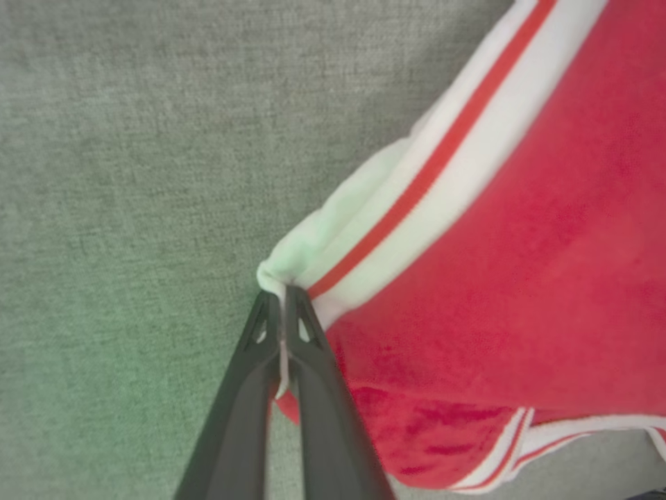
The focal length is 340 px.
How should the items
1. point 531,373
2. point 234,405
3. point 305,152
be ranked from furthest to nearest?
point 531,373, point 305,152, point 234,405

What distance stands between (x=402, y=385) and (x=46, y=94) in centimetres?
11.4

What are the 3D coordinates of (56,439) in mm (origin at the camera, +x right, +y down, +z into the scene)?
(-82, 57, 90)

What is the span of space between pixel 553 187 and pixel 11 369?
150 millimetres

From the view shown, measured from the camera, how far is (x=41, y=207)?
0.070 m

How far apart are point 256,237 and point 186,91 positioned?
38mm

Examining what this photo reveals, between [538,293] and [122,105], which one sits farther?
[538,293]

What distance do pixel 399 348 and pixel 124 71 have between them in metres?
0.096

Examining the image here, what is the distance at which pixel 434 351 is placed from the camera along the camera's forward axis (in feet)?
0.325

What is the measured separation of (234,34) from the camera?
7.1 cm

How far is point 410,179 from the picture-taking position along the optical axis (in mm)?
83

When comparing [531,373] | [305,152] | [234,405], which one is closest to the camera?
[234,405]

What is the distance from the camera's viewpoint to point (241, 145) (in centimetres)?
7.7

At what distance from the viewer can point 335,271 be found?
88 millimetres

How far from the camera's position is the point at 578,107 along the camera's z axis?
0.087 metres

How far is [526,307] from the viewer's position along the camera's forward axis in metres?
0.102

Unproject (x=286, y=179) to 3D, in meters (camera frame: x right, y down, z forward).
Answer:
(-0.011, -0.017, 0.082)

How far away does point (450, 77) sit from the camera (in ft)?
0.275

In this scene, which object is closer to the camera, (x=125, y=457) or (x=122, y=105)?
(x=122, y=105)

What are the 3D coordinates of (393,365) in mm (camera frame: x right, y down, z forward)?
(16, 32, 98)

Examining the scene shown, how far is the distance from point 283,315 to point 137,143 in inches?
2.09

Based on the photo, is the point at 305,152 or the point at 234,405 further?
the point at 305,152

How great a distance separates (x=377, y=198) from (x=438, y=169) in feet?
0.052
